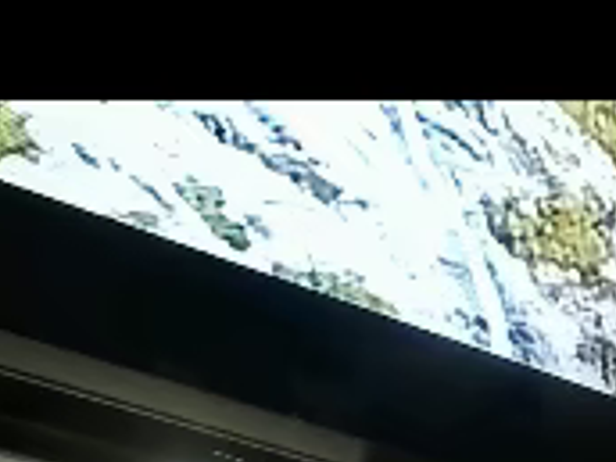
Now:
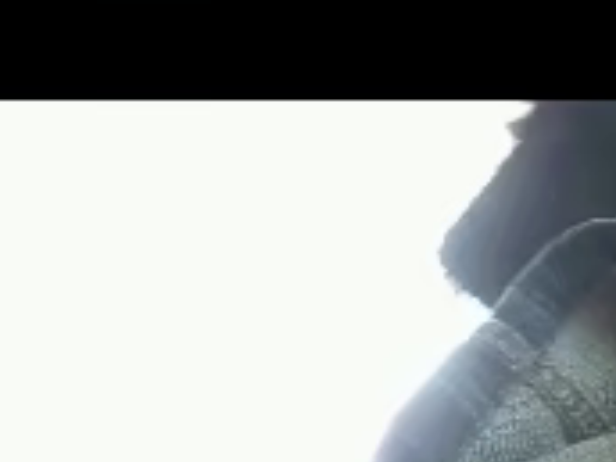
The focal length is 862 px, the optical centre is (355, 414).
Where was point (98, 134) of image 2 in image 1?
out of view
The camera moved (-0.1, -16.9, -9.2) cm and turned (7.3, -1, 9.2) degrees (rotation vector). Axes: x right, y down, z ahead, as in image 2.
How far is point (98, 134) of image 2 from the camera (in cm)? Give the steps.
In image 1: out of view, so can't triangulate
Estimated depth: about 26.0 cm
